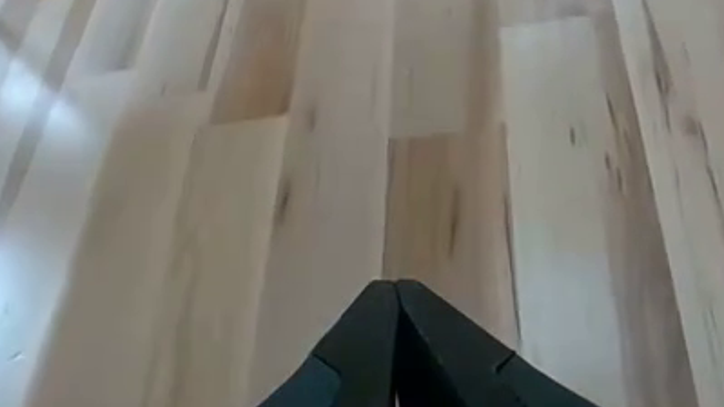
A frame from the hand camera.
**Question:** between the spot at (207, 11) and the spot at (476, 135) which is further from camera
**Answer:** spot at (207, 11)

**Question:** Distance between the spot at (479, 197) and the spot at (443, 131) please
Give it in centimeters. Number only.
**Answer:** 3.2

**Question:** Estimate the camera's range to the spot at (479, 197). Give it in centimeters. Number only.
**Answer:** 20.5

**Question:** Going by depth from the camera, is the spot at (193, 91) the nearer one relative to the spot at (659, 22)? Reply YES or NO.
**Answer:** NO.

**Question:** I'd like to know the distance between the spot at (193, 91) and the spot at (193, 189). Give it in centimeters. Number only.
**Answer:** 5.6

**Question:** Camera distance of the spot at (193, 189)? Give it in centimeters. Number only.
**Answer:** 24.2

